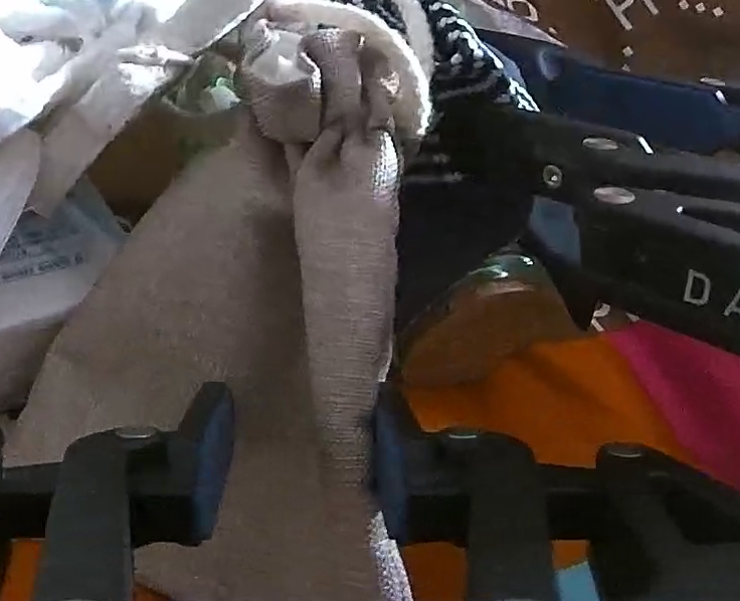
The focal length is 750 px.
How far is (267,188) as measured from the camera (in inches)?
6.03

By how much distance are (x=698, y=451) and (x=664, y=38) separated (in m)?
0.20

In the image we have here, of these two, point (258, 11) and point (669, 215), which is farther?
point (258, 11)

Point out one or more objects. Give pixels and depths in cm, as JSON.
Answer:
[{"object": "beige sock", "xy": [292, 254], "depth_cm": 14.8}]

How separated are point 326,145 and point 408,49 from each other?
0.03 meters

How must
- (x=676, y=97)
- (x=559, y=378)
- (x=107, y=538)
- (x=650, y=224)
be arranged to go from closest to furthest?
1. (x=107, y=538)
2. (x=650, y=224)
3. (x=676, y=97)
4. (x=559, y=378)

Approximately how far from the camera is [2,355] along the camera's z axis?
6.36 inches

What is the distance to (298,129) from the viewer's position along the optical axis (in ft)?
0.50

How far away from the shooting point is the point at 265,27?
0.489ft

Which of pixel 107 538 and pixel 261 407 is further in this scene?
pixel 261 407

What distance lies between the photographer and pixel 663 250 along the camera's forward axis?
11.4cm

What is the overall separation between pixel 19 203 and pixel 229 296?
50 millimetres

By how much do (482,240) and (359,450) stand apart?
2.90 inches

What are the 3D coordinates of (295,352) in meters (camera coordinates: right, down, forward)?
(-0.014, 0.010, 0.145)

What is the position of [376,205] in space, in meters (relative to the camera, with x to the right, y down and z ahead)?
(0.001, -0.018, 0.145)

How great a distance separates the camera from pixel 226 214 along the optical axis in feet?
0.51

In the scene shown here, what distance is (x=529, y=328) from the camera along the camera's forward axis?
204mm

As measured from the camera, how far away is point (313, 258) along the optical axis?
0.14 metres
